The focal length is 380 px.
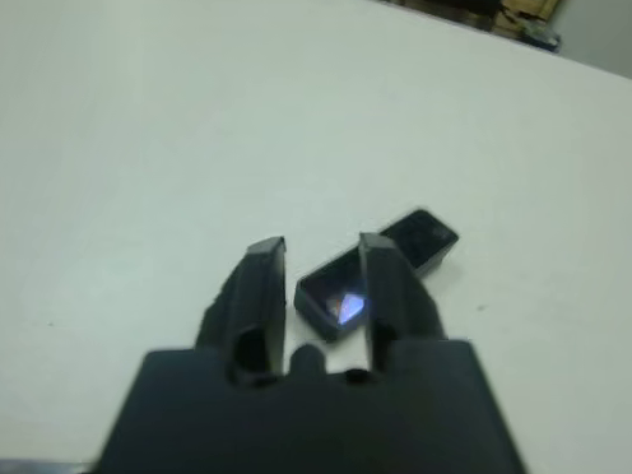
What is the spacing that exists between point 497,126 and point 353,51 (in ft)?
0.481

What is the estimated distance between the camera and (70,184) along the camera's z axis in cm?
19.1

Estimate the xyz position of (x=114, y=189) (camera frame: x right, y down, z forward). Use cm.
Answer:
(-10.2, -2.4, 19.4)

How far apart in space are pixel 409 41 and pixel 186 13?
217 millimetres

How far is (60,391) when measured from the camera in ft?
0.415

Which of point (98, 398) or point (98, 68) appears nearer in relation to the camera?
point (98, 398)

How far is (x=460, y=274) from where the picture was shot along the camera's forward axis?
0.197 metres

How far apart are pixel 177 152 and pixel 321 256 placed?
0.106m

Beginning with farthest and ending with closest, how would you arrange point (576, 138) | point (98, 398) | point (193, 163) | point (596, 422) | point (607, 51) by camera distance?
1. point (607, 51)
2. point (576, 138)
3. point (193, 163)
4. point (596, 422)
5. point (98, 398)

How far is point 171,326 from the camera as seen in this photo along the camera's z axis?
0.150 meters

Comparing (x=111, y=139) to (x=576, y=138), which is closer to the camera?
(x=111, y=139)

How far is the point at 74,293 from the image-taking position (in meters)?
0.152

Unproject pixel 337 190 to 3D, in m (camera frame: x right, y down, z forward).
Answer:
(0.012, -0.027, 0.224)

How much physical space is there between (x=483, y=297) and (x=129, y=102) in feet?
0.787

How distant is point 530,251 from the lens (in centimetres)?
21.9

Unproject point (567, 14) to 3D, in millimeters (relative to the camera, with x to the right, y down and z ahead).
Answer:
(1338, -1182, 2046)

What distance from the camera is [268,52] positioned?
1.071ft

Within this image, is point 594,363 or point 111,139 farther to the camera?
point 111,139

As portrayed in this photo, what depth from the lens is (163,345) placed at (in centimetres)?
14.4

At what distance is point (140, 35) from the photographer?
0.308 m

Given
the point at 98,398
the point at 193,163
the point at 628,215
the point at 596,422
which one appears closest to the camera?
the point at 98,398

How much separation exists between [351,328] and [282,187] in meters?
0.095

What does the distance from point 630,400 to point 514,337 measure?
5.7 centimetres
